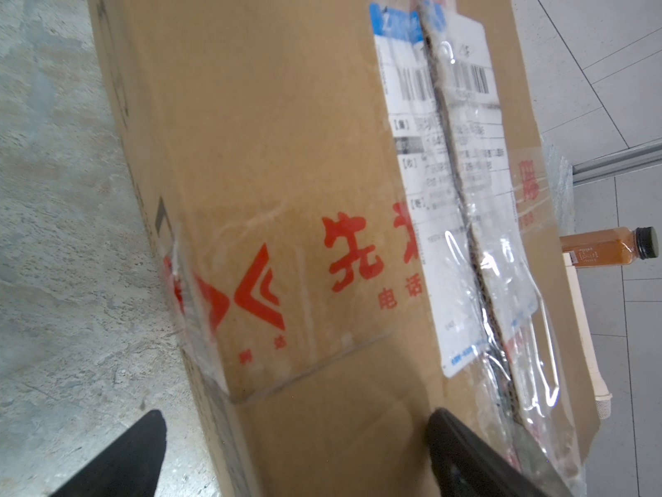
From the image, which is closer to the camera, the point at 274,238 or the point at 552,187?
the point at 274,238

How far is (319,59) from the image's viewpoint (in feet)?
0.287

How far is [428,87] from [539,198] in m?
0.099

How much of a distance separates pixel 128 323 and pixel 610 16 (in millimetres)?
635

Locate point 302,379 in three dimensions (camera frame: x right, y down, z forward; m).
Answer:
(-0.008, 0.032, 0.069)

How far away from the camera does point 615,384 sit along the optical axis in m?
0.558

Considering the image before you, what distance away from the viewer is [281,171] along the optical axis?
0.075 meters

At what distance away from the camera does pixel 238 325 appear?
6.3cm

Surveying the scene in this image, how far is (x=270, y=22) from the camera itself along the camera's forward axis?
7.9cm

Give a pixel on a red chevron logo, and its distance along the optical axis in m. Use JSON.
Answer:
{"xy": [255, 296], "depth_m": 0.066}

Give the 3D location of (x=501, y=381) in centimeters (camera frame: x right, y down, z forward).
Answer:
(7.0, 5.2, 12.3)

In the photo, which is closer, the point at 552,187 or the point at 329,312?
the point at 329,312

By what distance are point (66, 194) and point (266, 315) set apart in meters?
0.148

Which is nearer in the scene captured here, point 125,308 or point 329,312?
point 329,312

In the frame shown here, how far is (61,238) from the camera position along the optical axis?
0.422 feet

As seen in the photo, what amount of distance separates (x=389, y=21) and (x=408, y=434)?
13.3 cm

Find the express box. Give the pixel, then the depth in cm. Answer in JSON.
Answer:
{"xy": [277, 150], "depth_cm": 7.5}

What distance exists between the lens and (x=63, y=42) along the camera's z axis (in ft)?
0.464

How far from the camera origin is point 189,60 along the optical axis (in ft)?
0.215
